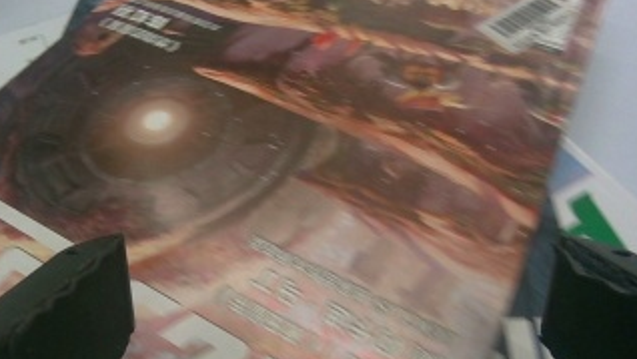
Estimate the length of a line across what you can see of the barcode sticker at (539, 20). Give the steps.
True size ≈ 3.4 cm
Opposite edges: (485, 20), (573, 20)
Apparent size = 573 - 485 = 88 px
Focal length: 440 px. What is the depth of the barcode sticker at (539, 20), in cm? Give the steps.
Depth = focal length × true size / apparent size = 440 × 3.4 / 88 = 17.0 cm
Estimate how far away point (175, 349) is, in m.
0.11
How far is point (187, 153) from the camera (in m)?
0.14
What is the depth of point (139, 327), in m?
0.11
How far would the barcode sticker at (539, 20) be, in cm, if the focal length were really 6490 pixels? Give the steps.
Depth = focal length × true size / apparent size = 6490 × 3.4 / 88 = 250.8 cm
